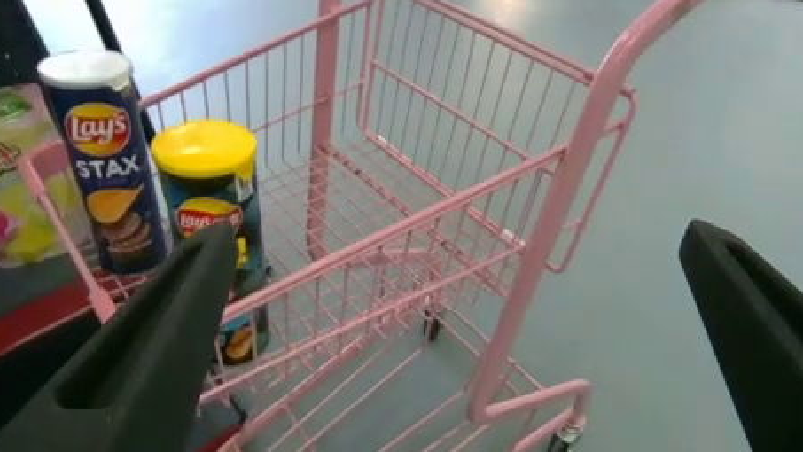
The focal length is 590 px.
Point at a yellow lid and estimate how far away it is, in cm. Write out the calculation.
Position in the image: (206, 148)
Endpoints: (153, 148), (256, 148)
Span in the image = 256 - 153 = 103 px
Physical span ≈ 6.7 cm
Distance = focal length * physical span / span in the image = 590 * 6.7 / 103 = 38.4 cm
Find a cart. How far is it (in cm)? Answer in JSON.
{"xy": [431, 126], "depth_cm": 182.6}
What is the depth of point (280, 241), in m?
1.492
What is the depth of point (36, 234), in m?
0.727
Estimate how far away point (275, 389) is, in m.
1.152
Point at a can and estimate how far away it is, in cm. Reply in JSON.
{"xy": [87, 84], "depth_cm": 46.1}
